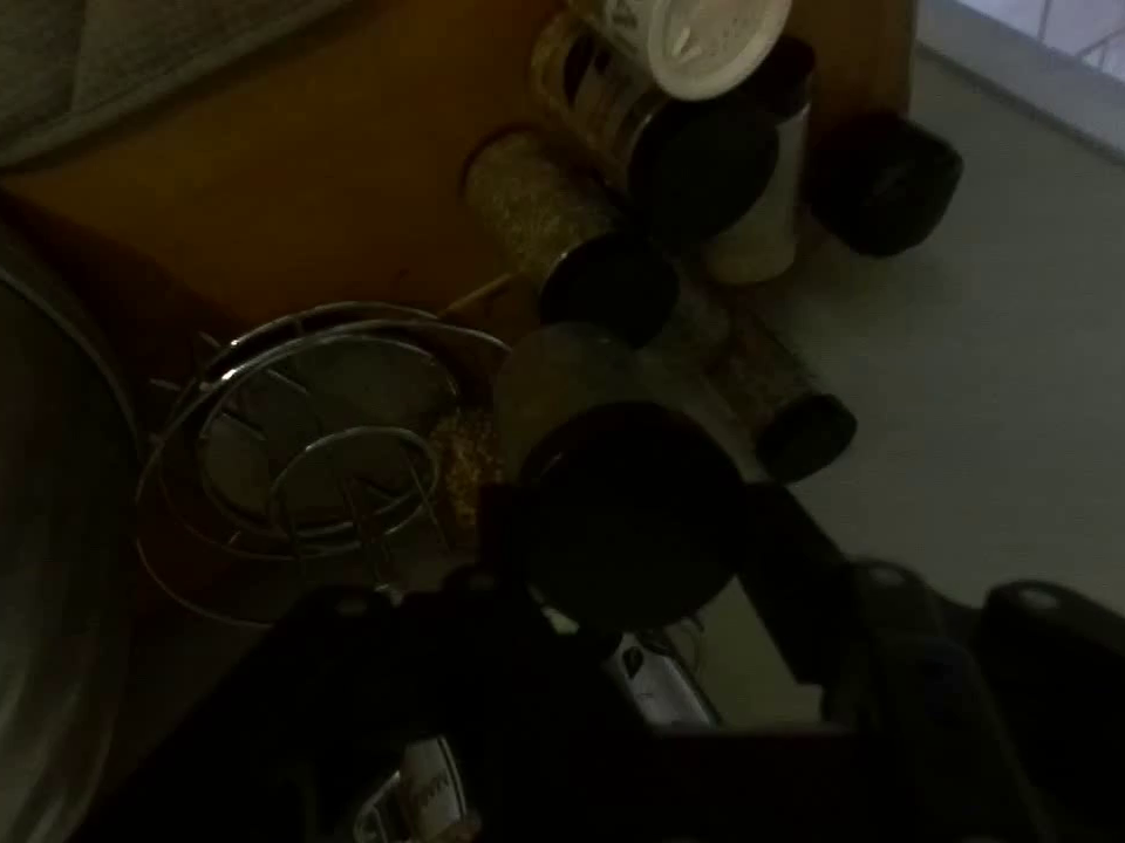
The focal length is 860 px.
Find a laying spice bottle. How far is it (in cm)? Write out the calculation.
Position in the image: (601, 273)
Endpoints: (528, 277), (608, 204)
Apparent span = √((608 - 528)² + (277 - 204)²) = 108 px
True span ≈ 3.5 cm
Depth = focal length · true span / apparent span = 860 · 3.5 / 108 = 27.9 cm
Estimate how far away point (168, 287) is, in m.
0.313
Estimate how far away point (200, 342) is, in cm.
33.5
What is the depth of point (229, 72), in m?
0.269
